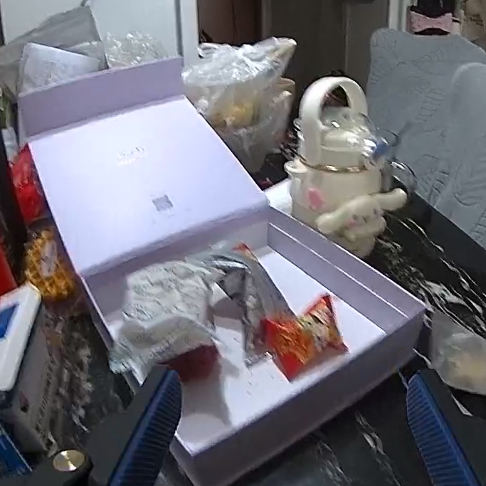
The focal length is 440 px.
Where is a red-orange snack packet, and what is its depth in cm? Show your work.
Location: (297, 341)
Edge pixels: (271, 351), (337, 324)
Size in the image = √((337 - 271)² + (351 - 324)²) = 71 px
Physical size ≈ 6.0 cm
Distance from the camera = focal length · physical size / size in the image = 440 · 6.0 / 71 = 37.2 cm
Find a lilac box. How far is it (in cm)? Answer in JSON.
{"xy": [143, 184], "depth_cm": 45.3}
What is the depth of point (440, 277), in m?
0.473
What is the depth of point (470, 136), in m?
0.633
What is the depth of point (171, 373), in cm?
11.1
